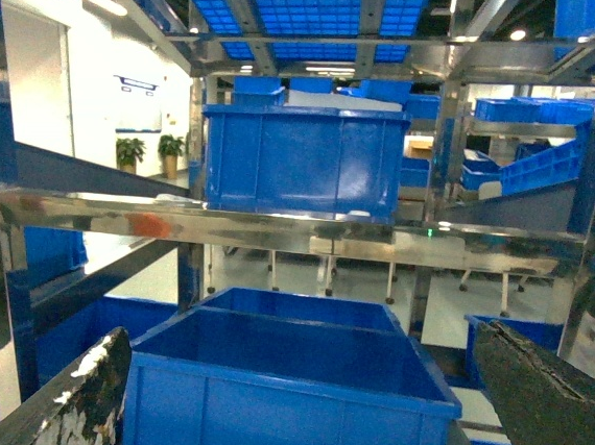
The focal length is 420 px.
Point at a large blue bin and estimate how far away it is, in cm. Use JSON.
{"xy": [342, 312], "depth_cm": 118.3}
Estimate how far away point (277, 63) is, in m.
1.02
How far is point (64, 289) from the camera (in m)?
0.72
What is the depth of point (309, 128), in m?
0.69
